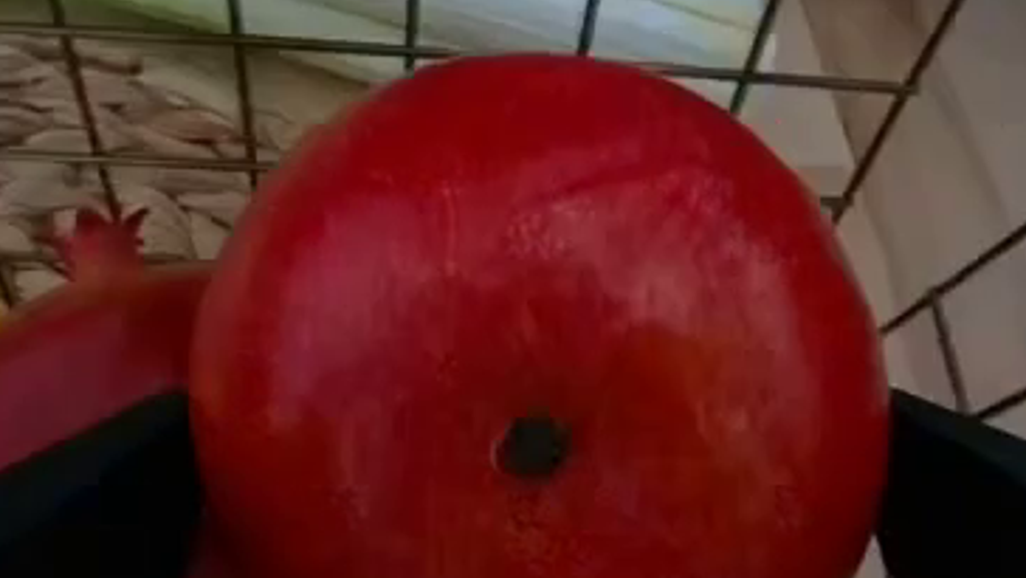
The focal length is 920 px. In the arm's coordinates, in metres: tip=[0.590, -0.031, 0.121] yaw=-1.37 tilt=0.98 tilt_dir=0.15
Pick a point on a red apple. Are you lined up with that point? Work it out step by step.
Red apple: pixel (539, 398)
Where the gripper would land if lowered straight down: (550, 438)
Offset right in the picture ≈ -0.005 m
Offset up in the picture ≈ -0.011 m (measured in the arm's xy plane; from this camera angle, the point appears above the landing spot)
Picture right, in the arm's axes = (cos(yaw), sin(yaw)) = (cos(-1.37), sin(-1.37)) = (0.199, -0.980)
Picture up, in the arm's axes = (-sin(yaw), cos(yaw)) = (0.980, 0.199)
Move = offset right × picture right + offset up × picture up = -0.005 × (0.199, -0.980) + (-0.011) × (0.980, 0.199) = (-0.012, 0.003) m
New position = tip + move = (0.590, -0.031) + (-0.012, 0.003) = (0.578, -0.028) m
Length of the move = √((-0.012)² + 0.003²) = 0.012 m
Lined up (within 0.02 m)? 0.012 < 0.02, so yes
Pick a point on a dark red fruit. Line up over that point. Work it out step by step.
Dark red fruit: pixel (40, 398)
Where the gripper would land if lowered straight down: (550, 438)
Offset right in the picture ≈ -0.070 m
Offset up in the picture ≈ 0.013 m
Picture right, in the arm's axes = (cos(yaw), sin(yaw)) = (cos(-1.37), sin(-1.37)) = (0.199, -0.980)
Picture up, in the arm's axes = (-sin(yaw), cos(yaw)) = (0.980, 0.199)
Move = offset right × picture right + offset up × picture up = -0.070 × (0.199, -0.980) + 0.013 × (0.980, 0.199) = (-0.001, 0.071) m
New position = tip + move = (0.590, -0.031) + (-0.001, 0.071) = (0.589, 0.040) m
Length of the move = √((-0.001)² + 0.071²) = 0.071 m
Lined up to begin with (within 0.02 m)? 0.071 ≥ 0.02, so no
